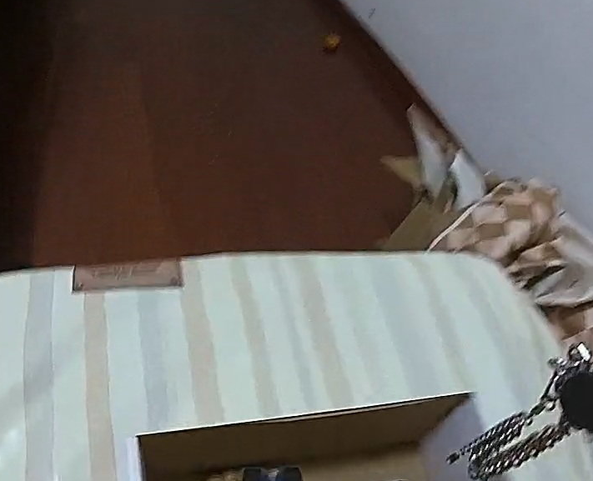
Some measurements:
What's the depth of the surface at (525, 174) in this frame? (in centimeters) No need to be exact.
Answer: I'd say 103 centimeters.
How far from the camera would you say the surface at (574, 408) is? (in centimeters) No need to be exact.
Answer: It's roughly 15 centimeters from the lens.
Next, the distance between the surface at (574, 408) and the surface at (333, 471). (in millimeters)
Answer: 162 millimeters or so.
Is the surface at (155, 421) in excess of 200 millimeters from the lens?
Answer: yep
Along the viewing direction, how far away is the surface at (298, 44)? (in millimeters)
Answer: It's roughly 1580 millimeters from the lens.
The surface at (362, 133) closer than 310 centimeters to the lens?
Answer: yep
